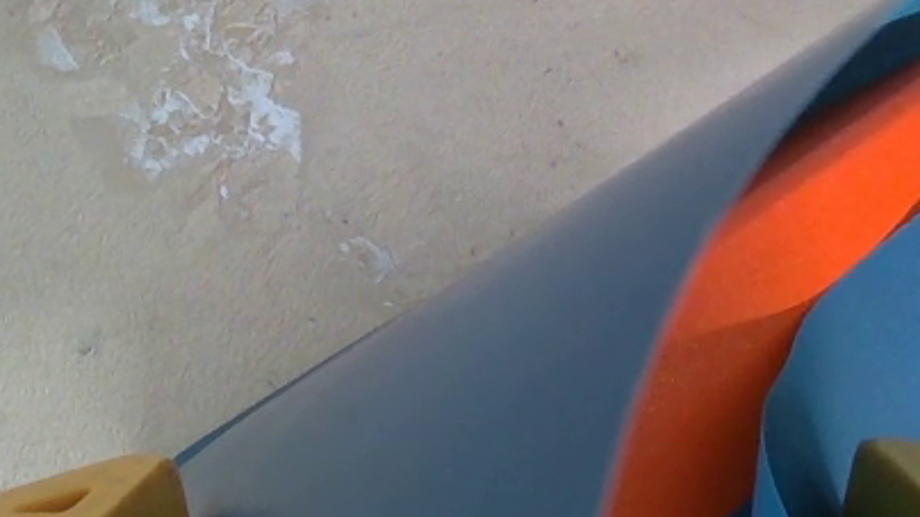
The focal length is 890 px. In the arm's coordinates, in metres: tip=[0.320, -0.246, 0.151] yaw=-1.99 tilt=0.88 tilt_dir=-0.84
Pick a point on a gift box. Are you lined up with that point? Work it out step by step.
Gift box: pixel (784, 238)
Going straight down, the gripper lands at: (508, 486)
Error right in the image ~ 0.029 m
Error up in the image ~ 0.027 m
Image right, in the arm's axes = (cos(yaw), sin(yaw)) = (cos(-1.99), sin(-1.99)) = (-0.407, -0.913)
Image up, in the arm's axes = (-sin(yaw), cos(yaw)) = (0.913, -0.407)
Move = error right * image right + error up * image up = 0.029 * (-0.407, -0.913) + 0.027 * (0.913, -0.407) = (0.013, -0.037) m
Target = tip + move = (0.320, -0.246) + (0.013, -0.037) = (0.333, -0.283) m
Distance to move = sqrt(0.013**2 + (-0.037)**2) = 0.039 m
Lined up (within 0.02 m)? 0.039 >= 0.02, so no
